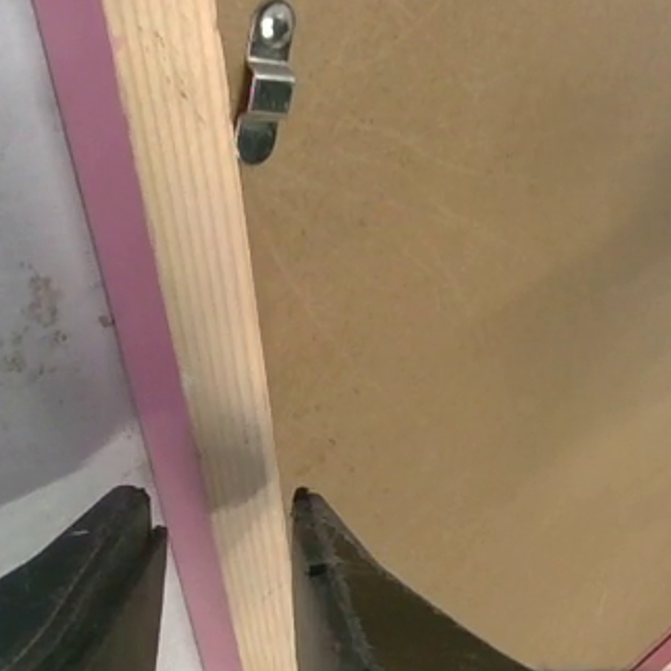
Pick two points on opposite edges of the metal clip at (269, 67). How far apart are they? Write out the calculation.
Real size ≈ 2.4 cm
Endpoints: (256, 162), (280, 0)
Apparent size = √((280 - 256)² + (162 - 0)²) = 164 px
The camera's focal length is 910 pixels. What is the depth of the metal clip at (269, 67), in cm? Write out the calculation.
Depth = focal length × real size / apparent size = 910 × 2.4 / 164 = 13.3 cm
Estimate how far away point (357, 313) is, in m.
0.176
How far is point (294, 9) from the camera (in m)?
0.134
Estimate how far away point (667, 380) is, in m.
0.281
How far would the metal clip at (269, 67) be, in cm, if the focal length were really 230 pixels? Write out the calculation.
Depth = focal length × real size / apparent size = 230 × 2.4 / 164 = 3.4 cm
